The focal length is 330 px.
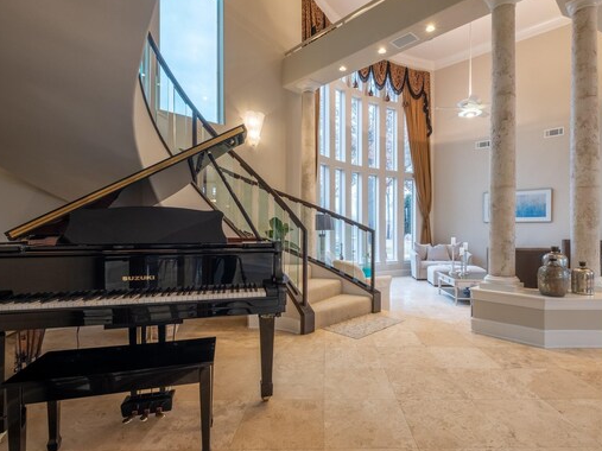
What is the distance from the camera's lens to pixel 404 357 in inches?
115

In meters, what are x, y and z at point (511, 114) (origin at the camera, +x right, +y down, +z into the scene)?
(2.37, -1.24, 3.51)

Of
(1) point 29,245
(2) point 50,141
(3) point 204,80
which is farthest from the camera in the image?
(3) point 204,80

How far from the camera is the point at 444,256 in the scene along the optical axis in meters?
8.32

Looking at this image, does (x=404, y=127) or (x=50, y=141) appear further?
(x=404, y=127)

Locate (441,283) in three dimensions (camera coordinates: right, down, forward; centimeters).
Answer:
(287, 118, 638)

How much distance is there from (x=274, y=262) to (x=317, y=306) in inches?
83.2

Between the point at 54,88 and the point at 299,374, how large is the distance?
294 cm

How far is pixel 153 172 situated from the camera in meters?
2.16

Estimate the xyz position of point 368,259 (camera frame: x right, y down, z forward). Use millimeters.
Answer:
(1634, 813, 7602)

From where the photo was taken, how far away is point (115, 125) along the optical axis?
307cm

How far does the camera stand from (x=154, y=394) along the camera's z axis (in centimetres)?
211

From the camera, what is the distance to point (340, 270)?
5.00 metres

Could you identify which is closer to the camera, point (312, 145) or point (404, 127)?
point (312, 145)

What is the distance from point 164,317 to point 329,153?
6.60 metres

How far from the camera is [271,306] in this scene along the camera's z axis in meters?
1.98

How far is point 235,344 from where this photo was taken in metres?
3.42

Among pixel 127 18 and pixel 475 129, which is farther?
pixel 475 129

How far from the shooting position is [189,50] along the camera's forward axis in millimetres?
5724

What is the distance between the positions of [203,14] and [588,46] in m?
5.61

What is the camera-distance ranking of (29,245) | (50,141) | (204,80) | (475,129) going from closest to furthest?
(29,245) → (50,141) → (204,80) → (475,129)

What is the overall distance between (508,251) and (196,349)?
3367 mm

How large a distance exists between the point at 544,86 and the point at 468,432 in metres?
8.88
